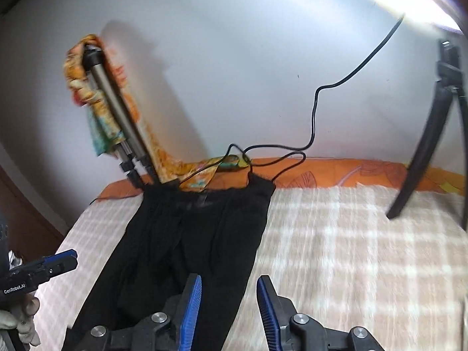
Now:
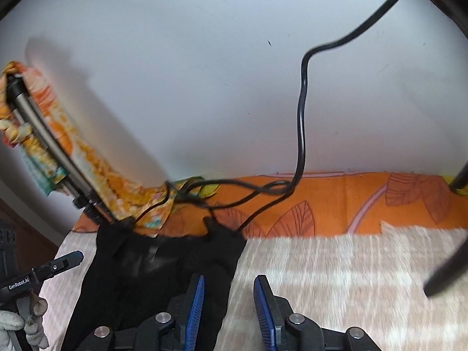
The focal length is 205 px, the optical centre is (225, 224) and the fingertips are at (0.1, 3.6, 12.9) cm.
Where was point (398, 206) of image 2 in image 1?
[368, 176]
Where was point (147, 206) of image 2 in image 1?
[190, 173]
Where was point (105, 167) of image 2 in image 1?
[156, 140]
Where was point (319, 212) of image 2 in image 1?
[318, 177]
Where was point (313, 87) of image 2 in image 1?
[320, 104]
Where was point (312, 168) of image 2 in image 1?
[313, 154]
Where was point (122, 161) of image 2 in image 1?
[172, 139]
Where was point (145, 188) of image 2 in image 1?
[185, 162]
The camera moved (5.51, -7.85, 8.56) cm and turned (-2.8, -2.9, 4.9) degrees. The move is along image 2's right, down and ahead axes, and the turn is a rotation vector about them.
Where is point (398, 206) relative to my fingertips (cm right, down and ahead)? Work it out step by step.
Same point in image 1: (368, 176)
Lens distortion: too large to triangulate
Estimated depth ~ 12.3 cm
Right of the camera ~ 14.1 cm
Down from the camera ~ -1.5 cm
From the fingertips = (right, down, depth) - fingertips = (14.1, -1.5, 12.3) - (0.1, 3.6, 12.9) = (14.0, -5.1, -0.6) cm
Between the fingers? no
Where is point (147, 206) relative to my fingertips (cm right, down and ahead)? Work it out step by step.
Same point in image 1: (190, 173)
Lens distortion: small
Corrected for the turn = (190, 173) rotated by (2.8, 2.9, -4.9) degrees = (196, 165)
Disparity in x = 196 - 147 = 49 px
Pixels from centre = 196 - 225 = -29 px
Depth = (focal length * move right - pixels from centre * move ahead) / disparity = (205 * 5.51 - (-29) * 8.56) / 49 = (1129.55 - (-248.24)) / 49 = 1377.79 / 49 = 28.1 cm
Right of the camera ~ -11.4 cm
Down from the camera ~ -2.7 cm
From the fingertips = (right, down, depth) - fingertips = (-11.4, -2.7, 28.1) - (0.1, 3.6, 12.9) = (-11.5, -6.3, 15.2) cm
Between the fingers? no
